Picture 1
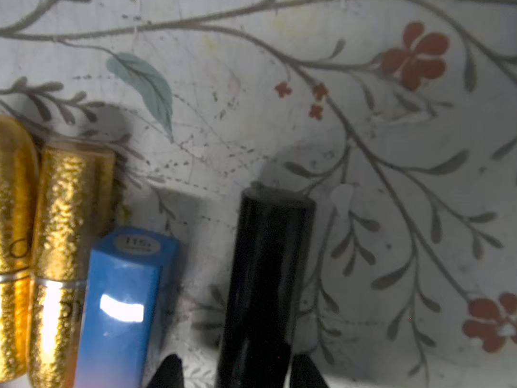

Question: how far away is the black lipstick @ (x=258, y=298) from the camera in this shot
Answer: It's 82 mm away.

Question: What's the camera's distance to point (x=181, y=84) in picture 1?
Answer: It's about 91 mm away.

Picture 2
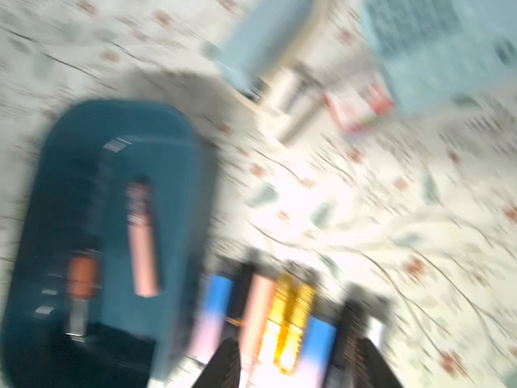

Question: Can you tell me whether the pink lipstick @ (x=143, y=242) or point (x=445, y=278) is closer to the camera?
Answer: The nearer one is point (x=445, y=278).

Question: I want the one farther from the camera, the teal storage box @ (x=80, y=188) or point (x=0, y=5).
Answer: Point (x=0, y=5) is more distant.

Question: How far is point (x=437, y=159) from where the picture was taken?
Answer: Roughly 238 mm.

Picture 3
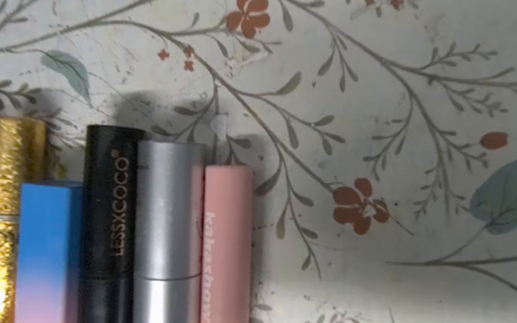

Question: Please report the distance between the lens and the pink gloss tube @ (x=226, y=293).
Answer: Around 139 mm.

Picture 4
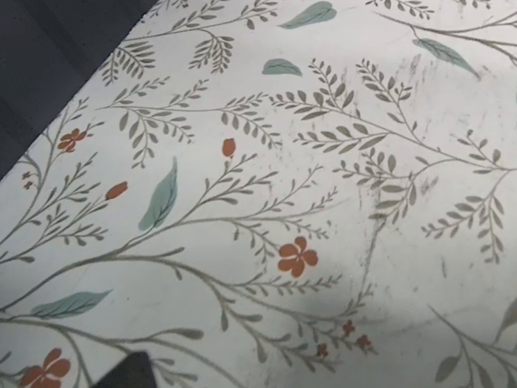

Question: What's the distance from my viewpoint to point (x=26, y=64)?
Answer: It's 328 mm away.

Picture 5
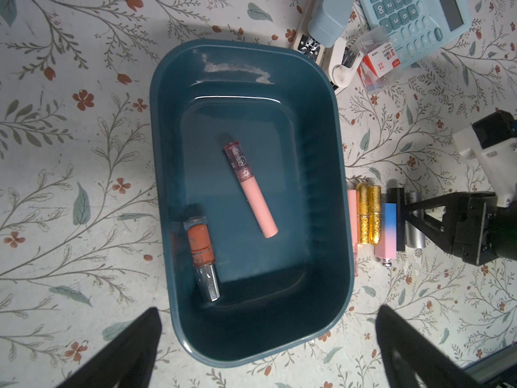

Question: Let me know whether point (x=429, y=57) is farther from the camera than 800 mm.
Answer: No

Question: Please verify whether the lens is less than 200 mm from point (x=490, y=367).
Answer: No

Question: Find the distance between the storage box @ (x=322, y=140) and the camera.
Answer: Estimated at 232 mm.

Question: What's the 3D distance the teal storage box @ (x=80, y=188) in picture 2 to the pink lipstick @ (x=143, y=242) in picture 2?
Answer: approx 82 mm

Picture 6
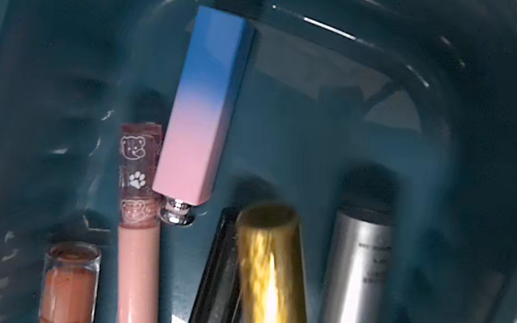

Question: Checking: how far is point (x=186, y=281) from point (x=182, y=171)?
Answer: Estimated: 53 mm.

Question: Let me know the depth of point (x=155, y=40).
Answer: 186 mm.

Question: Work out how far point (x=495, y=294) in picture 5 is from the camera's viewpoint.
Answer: Looks like 370 mm.

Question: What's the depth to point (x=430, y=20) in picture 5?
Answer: About 311 mm.

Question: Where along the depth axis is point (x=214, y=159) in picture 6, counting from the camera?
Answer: That's 175 mm.

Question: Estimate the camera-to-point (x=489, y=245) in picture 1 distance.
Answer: The camera is 95 mm from point (x=489, y=245) in picture 1.

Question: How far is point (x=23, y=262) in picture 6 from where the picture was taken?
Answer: 177 mm from the camera.

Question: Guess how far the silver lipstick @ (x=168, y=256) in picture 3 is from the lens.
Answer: About 136 mm.

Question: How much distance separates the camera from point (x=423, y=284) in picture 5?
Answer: It's about 322 mm away.

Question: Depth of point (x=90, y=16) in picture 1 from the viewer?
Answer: It's about 88 mm away.

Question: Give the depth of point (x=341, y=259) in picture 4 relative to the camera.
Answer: Roughly 172 mm from the viewpoint.

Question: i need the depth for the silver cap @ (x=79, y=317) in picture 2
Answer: Approximately 314 mm.

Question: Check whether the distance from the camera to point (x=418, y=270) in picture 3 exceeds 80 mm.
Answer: Yes

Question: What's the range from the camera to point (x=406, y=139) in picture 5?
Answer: The camera is 322 mm from point (x=406, y=139) in picture 5.

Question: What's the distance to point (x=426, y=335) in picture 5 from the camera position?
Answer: About 319 mm.

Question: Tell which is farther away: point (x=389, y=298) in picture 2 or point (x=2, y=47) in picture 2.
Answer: It would be point (x=2, y=47) in picture 2.

